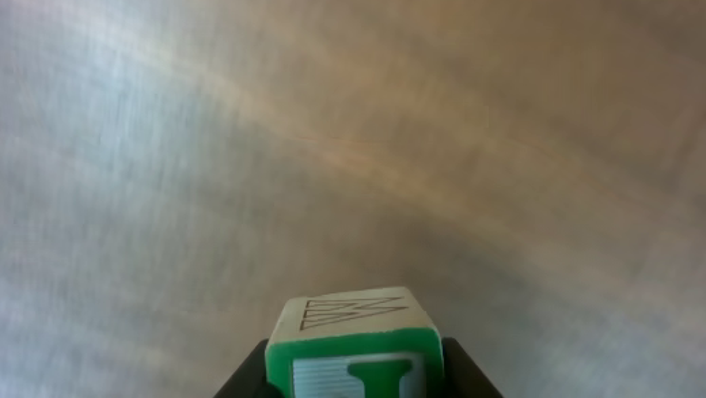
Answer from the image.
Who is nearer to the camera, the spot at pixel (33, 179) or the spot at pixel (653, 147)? The spot at pixel (33, 179).
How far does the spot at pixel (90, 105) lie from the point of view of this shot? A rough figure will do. About 13 centimetres.
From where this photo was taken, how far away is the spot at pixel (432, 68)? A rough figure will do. About 15 centimetres.
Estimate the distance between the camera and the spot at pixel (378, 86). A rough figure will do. About 15 centimetres.
